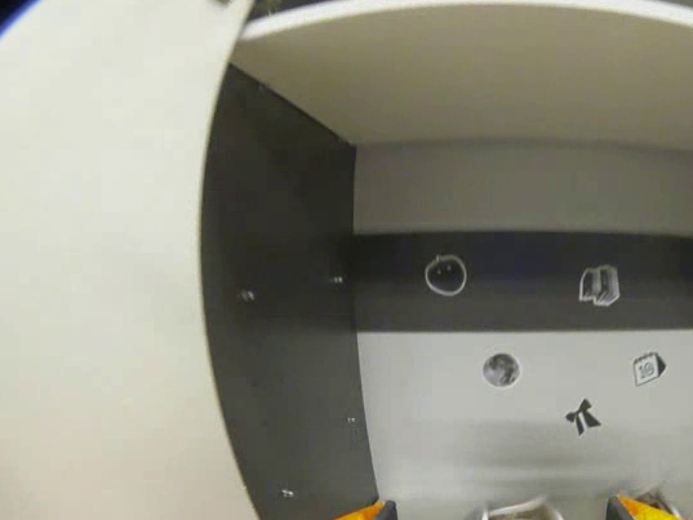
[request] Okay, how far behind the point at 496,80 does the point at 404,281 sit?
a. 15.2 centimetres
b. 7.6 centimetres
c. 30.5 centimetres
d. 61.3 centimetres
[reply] a.
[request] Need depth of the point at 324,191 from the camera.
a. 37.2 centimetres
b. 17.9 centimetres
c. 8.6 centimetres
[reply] a.
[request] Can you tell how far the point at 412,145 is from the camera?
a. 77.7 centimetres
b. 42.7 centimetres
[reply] b.
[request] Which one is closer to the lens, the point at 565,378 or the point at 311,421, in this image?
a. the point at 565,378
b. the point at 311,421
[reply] b.
